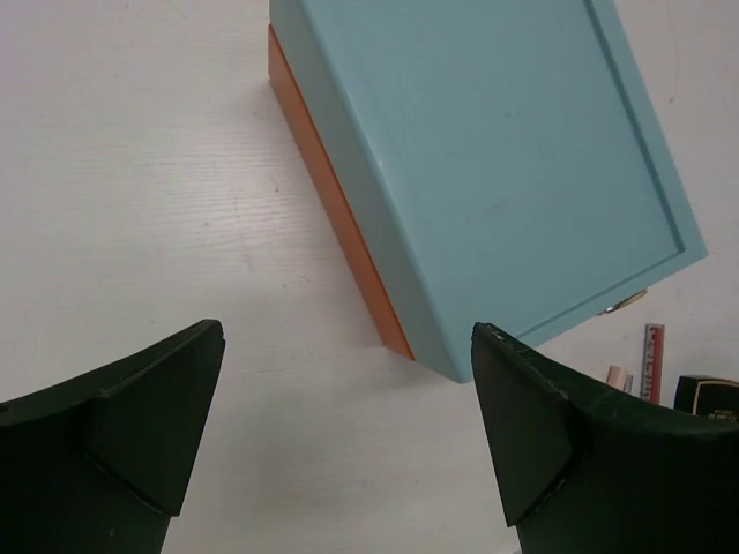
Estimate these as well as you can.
Prompt: How far back is the spot at pixel x=276, y=178 relative to the spot at pixel x=483, y=237, as seen by the camera, in centimeters? A rough figure will do. Spell it out.
Response: Twelve centimetres.

Prompt: Which one is farther, camera-wise: the spot at pixel x=505, y=170 or the spot at pixel x=550, y=440?
Response: The spot at pixel x=505, y=170.

Prompt: For the spot at pixel x=71, y=269 and the spot at pixel x=194, y=403, how much farther from the camera is the first, in centimeters? A rough figure will do. Spell it out.
Response: Nineteen centimetres.

